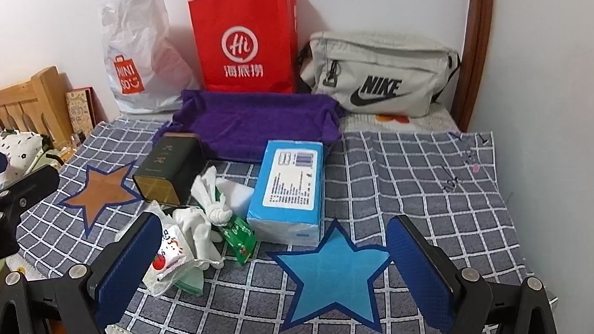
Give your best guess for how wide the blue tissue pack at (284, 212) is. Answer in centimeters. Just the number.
9
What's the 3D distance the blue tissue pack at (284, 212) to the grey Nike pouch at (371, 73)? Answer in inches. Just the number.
15
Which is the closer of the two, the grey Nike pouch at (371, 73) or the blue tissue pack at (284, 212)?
blue tissue pack
